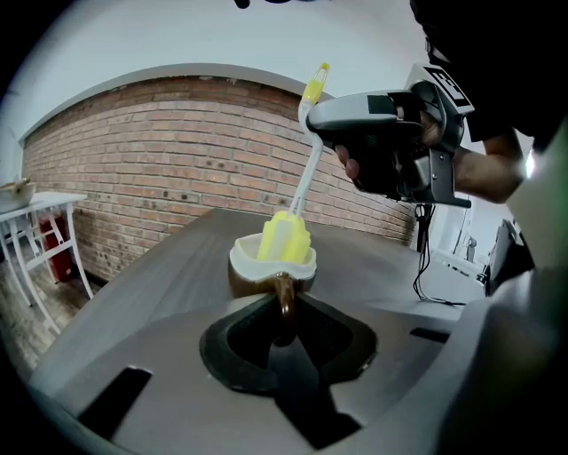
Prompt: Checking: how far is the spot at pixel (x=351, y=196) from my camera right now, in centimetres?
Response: 80.0 cm

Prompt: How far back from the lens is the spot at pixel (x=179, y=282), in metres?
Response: 0.136 m

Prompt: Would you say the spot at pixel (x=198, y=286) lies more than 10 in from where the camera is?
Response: no

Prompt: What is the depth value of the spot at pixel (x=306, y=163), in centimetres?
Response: 67.3 cm

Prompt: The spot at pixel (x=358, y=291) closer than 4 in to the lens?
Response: no

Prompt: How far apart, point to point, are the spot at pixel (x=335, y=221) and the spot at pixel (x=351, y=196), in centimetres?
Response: 19.6 cm

